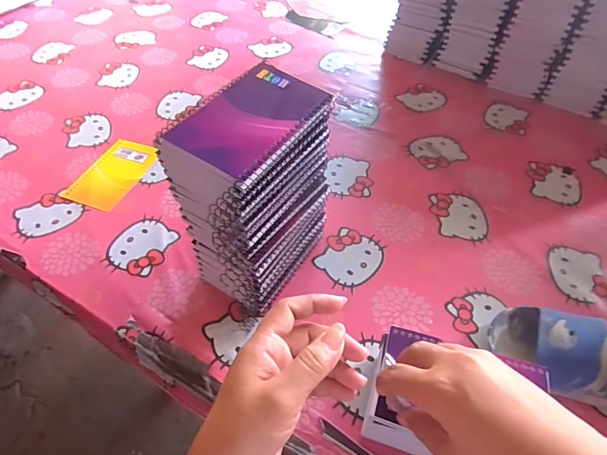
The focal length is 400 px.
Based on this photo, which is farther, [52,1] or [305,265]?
[52,1]

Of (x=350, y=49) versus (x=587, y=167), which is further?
(x=350, y=49)

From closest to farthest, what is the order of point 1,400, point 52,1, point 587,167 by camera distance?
1. point 587,167
2. point 52,1
3. point 1,400

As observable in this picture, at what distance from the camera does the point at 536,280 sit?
0.472 meters

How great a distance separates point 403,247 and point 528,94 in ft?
1.335

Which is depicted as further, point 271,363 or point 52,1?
point 52,1

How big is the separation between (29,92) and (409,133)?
2.071 ft

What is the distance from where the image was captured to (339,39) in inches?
32.33

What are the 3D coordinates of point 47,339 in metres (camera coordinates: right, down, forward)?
(-0.829, 0.364, 1.327)

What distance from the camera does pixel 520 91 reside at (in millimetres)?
689

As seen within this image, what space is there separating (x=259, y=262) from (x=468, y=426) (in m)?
0.221

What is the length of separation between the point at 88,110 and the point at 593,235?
0.760 metres

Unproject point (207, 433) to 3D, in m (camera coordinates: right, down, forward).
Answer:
(-0.056, 0.120, 0.237)

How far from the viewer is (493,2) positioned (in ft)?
2.076

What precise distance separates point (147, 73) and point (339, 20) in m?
0.422

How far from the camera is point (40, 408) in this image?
119.4 cm

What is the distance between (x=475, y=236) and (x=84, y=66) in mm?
720

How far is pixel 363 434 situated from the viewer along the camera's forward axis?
36.9cm

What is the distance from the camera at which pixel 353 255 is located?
0.493m

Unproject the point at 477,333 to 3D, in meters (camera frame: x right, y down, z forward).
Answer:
(0.187, 0.114, 0.430)

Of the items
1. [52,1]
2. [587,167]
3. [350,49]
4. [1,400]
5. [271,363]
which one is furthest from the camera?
[1,400]

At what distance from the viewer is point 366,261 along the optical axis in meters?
0.488

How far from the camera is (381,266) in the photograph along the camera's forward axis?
483mm
